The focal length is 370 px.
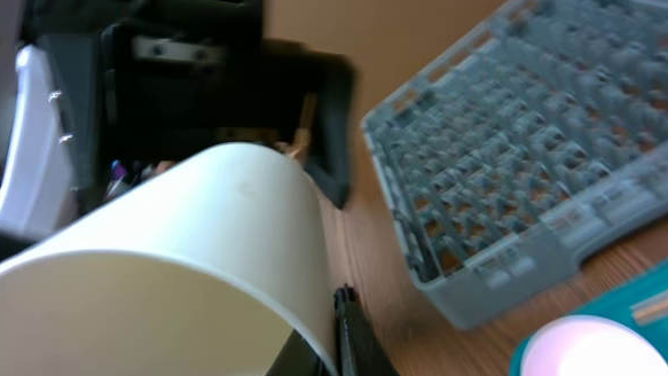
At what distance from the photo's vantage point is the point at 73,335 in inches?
3.38

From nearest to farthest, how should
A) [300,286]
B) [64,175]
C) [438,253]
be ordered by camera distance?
[300,286] → [64,175] → [438,253]

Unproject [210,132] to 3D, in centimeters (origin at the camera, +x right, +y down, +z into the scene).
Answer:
(-6.8, -3.1, 20.3)

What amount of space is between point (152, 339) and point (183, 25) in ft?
0.474

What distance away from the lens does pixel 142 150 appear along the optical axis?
0.193m

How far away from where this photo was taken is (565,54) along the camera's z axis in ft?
2.083

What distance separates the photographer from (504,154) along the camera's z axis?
0.605 metres

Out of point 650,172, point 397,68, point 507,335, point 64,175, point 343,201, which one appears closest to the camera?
point 343,201

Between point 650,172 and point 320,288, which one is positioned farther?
point 650,172

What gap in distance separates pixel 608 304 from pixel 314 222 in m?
0.433

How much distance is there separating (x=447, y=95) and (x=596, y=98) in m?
0.290

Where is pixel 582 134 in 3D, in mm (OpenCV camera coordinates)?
(356, -76, 529)

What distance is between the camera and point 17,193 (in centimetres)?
30.2

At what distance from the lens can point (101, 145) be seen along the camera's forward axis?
0.438ft

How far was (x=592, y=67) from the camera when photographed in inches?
23.02

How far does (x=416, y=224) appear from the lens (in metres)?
0.628

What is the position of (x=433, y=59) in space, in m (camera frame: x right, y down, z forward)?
(0.233, -0.302, 0.866)

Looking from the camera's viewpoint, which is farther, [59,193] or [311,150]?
[59,193]

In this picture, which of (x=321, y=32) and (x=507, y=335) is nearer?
(x=507, y=335)

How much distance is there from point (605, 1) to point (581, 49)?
9.4cm

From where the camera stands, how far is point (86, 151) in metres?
0.129

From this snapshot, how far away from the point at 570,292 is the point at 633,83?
320 mm

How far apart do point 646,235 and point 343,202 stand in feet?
1.436
